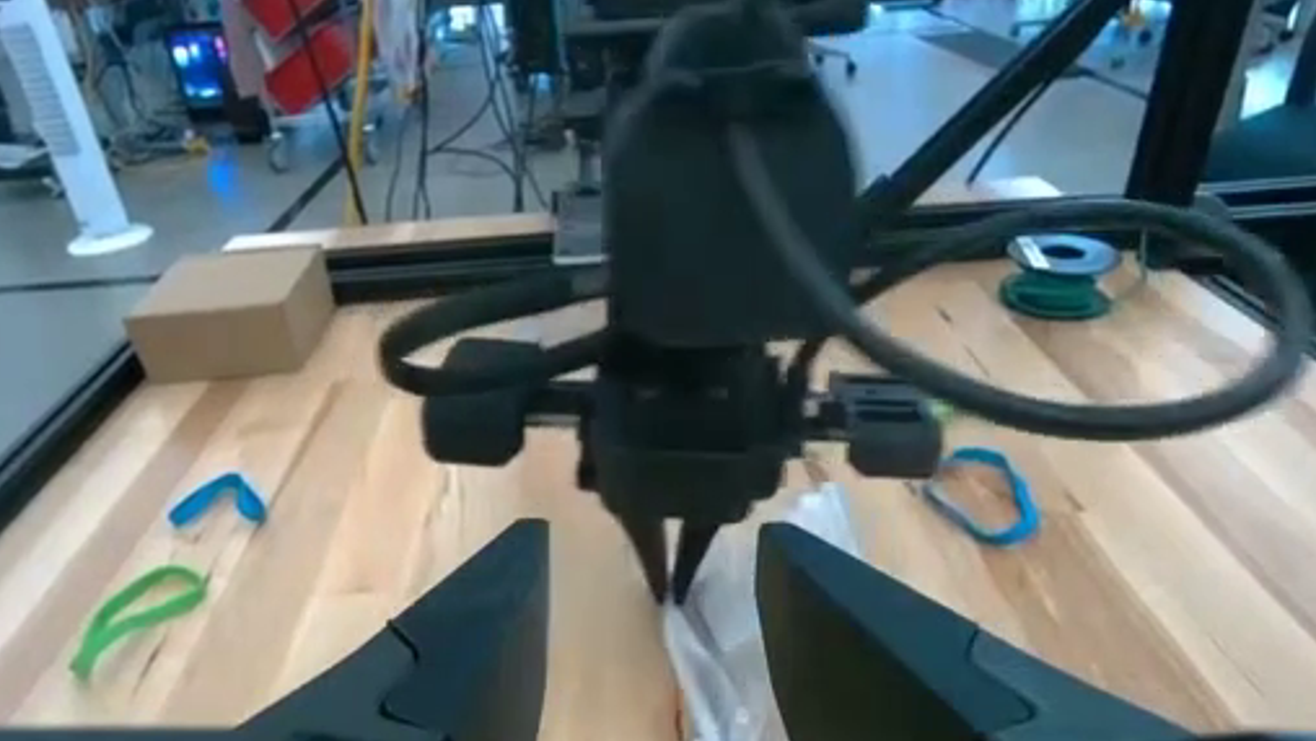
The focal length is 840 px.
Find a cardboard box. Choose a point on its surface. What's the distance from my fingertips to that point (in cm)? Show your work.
Where the fingertips would meet: at (665, 564), depth ≈ 11.0 cm
Cardboard box: at (231, 317), depth ≈ 54.0 cm
Forward = object depth - fingertip depth = 54.0 - 11.0 = 43.0 cm
Right of the fingertips ≈ -23.9 cm
Down from the fingertips ≈ -8.4 cm
Distance = √(forward² + right² + down²) = √(43.0² + (-23.9)² + (-8.4)²) = 49.9 cm
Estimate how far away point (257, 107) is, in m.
3.687
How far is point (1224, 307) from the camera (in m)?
0.535
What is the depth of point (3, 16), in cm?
266.1
